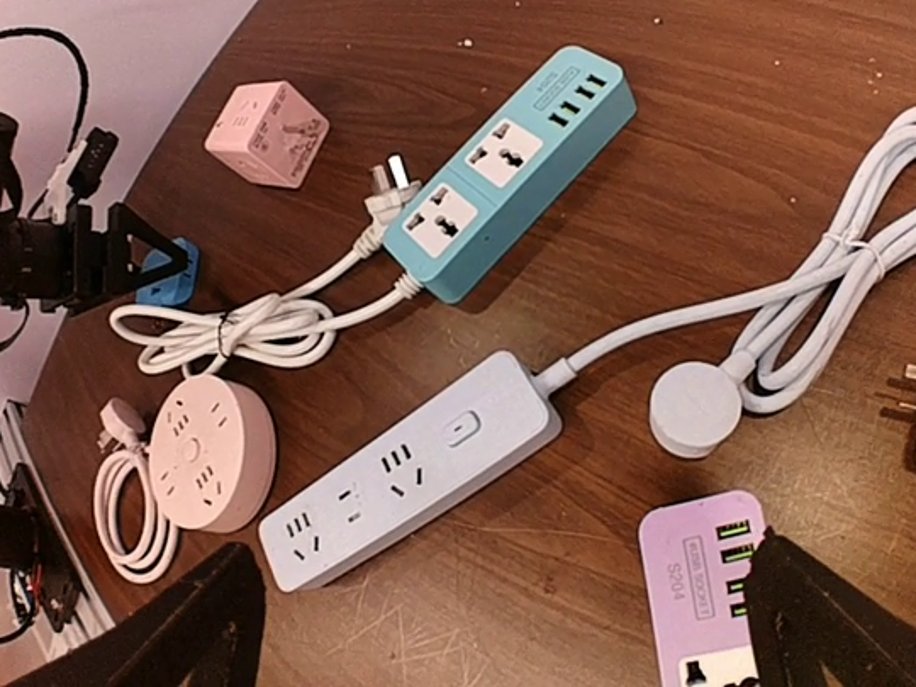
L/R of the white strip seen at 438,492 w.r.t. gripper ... left
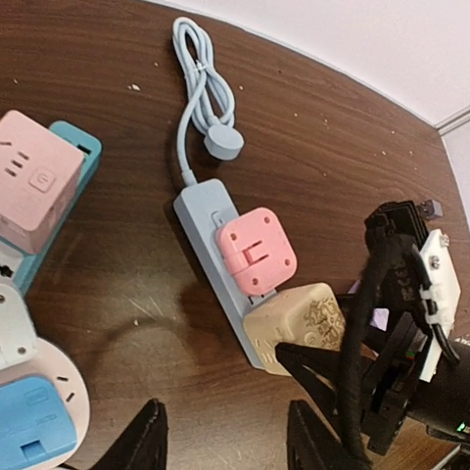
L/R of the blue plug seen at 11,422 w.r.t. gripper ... left
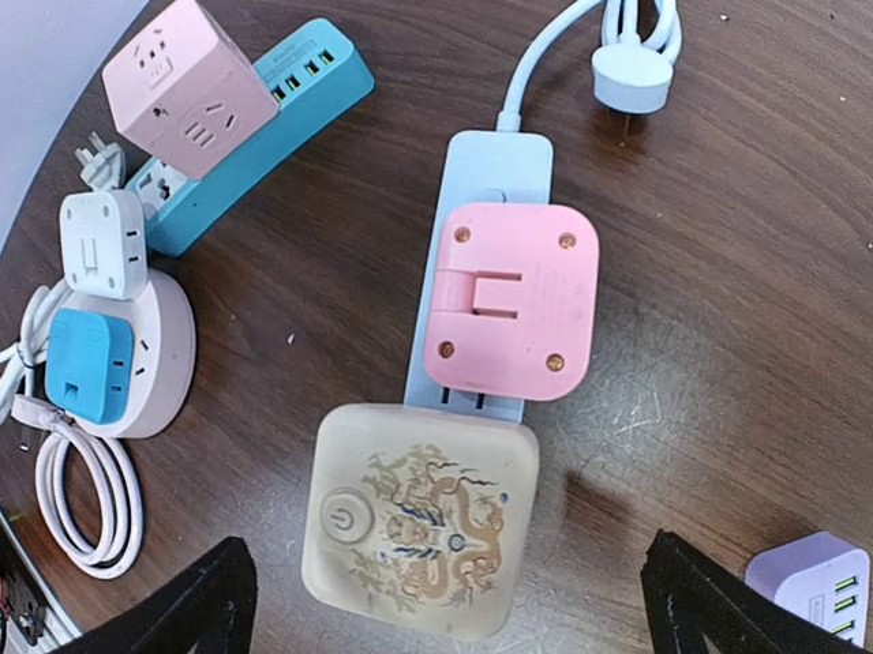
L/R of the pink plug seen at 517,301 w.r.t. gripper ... right
